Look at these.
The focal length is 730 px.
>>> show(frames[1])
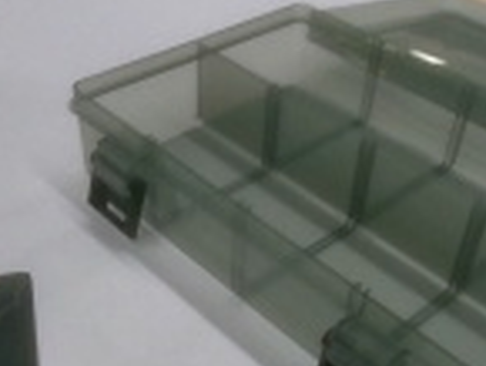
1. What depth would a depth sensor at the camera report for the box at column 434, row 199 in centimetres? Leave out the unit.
25.3
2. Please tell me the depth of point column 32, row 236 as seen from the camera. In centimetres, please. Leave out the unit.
27.8
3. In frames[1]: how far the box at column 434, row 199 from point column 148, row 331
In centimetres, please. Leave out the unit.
10.7
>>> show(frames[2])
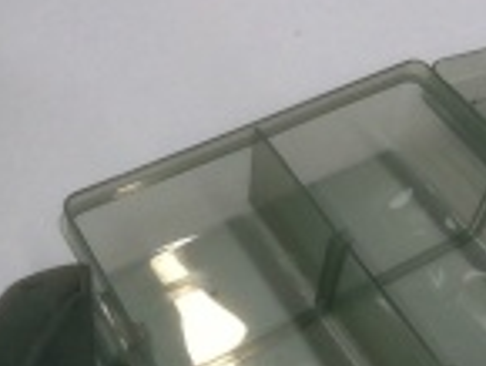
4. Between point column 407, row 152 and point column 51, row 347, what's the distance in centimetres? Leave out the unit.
21.5
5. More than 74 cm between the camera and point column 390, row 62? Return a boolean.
false
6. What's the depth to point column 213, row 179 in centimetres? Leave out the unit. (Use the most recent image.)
23.3
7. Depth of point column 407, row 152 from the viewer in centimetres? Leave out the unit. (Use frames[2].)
27.6
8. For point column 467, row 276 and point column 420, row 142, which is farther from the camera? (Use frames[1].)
point column 420, row 142
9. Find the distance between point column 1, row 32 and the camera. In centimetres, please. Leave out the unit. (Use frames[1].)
41.4
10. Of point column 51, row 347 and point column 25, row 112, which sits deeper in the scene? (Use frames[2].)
point column 25, row 112
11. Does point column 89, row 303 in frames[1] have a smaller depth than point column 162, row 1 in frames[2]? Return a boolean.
true
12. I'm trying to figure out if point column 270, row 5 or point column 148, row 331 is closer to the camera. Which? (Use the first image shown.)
point column 148, row 331
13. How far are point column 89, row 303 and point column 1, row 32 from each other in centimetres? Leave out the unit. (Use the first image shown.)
22.1
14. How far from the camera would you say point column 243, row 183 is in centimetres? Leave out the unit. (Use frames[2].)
24.3
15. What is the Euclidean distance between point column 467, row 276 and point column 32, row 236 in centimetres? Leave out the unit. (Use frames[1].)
16.2
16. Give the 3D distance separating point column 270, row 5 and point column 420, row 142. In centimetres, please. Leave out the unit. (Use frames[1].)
16.5
